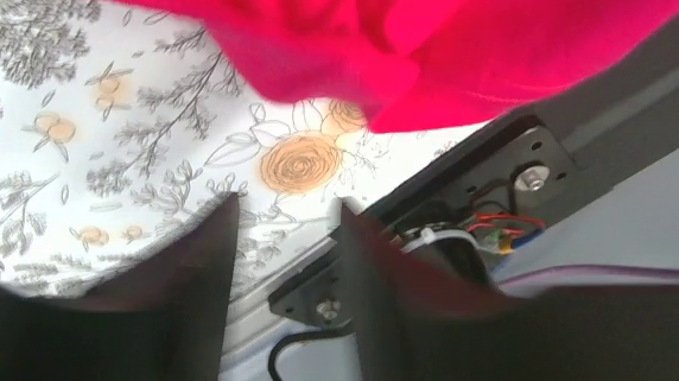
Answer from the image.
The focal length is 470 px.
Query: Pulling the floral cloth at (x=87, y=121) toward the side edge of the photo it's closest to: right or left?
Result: left
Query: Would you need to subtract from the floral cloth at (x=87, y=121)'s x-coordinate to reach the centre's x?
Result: no
